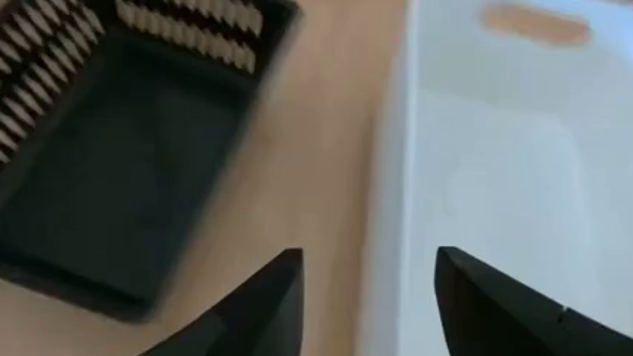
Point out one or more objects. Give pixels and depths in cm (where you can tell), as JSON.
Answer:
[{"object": "black mesh basket", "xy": [83, 137]}, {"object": "white basket", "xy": [535, 168], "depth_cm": 26.9}, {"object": "wood table", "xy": [328, 77], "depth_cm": 26.9}]

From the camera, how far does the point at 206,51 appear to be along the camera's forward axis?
9.52 inches

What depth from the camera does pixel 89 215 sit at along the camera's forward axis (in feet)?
0.691

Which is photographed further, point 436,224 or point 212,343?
point 436,224

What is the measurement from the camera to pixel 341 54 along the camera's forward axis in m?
0.278

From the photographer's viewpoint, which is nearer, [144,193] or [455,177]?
[144,193]

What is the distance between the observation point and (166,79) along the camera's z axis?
0.248 metres

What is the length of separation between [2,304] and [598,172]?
29.4 cm

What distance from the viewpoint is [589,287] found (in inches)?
9.56

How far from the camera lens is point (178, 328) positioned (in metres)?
0.198

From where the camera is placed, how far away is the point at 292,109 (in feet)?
0.840

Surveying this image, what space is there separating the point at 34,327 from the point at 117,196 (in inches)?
2.42

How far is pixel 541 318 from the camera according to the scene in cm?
7.0

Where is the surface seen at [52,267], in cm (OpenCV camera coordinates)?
(-10.8, 3.7, 19.7)

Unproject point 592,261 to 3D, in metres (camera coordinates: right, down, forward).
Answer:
(0.145, 0.044, 0.250)

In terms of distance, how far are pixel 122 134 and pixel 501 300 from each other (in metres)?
0.201

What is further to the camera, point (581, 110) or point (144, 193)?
point (581, 110)

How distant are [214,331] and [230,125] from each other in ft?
0.609
